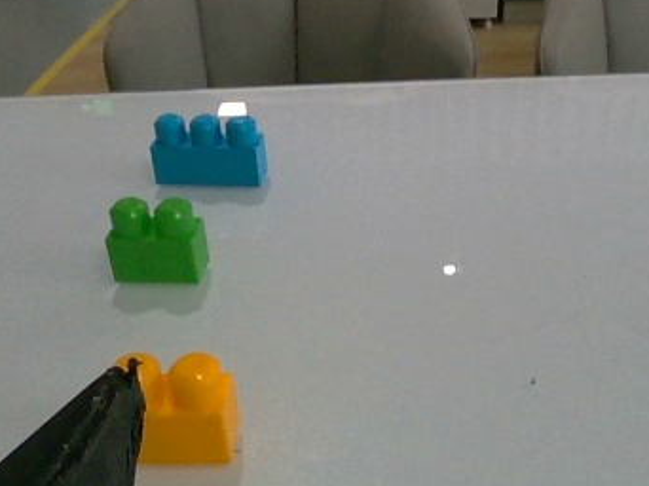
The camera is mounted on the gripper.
<question>If you want to line up with the yellow block near (185, 409), is it a left or a right move? Format: JSON</question>
<answer>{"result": "left"}</answer>
<question>How far must the jaws travel forward to reach the level of the yellow block near (185, 409) (mm)? Format: JSON</question>
<answer>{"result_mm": 200}</answer>
<question>The yellow block near (185, 409): how far above or below the gripper axis, as the wrist camera sees it (mm)? Format: JSON Use signs: + is down.</question>
<answer>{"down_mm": 216}</answer>
